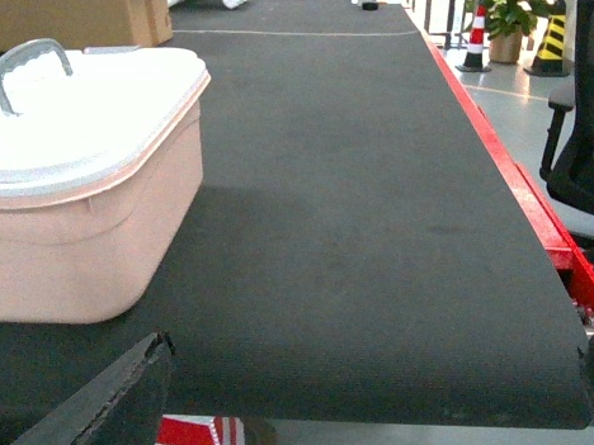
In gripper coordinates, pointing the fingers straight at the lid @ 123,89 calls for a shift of 20.2 cm left and 4.9 cm down.
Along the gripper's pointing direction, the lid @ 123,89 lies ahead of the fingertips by 39.7 cm.
